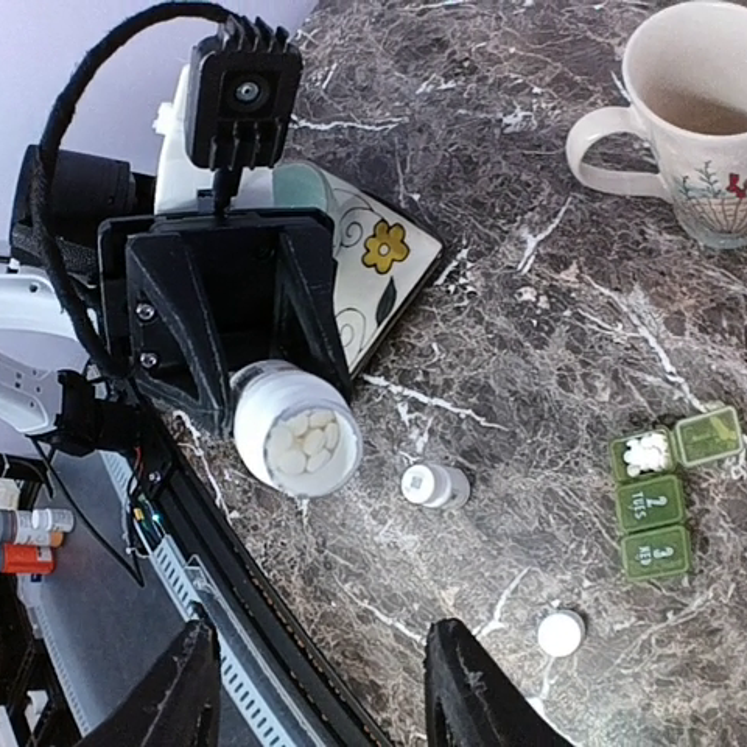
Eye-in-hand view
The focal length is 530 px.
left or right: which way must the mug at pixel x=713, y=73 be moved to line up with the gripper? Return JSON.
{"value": "left"}

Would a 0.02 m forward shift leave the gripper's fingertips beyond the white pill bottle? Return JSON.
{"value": false}

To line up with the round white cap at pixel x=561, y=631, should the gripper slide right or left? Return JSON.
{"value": "right"}

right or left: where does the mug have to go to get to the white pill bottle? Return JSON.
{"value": "left"}

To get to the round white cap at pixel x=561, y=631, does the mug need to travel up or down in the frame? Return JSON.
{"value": "down"}

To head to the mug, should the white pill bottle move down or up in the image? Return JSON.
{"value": "up"}

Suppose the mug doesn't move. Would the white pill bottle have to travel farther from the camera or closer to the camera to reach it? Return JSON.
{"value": "farther"}

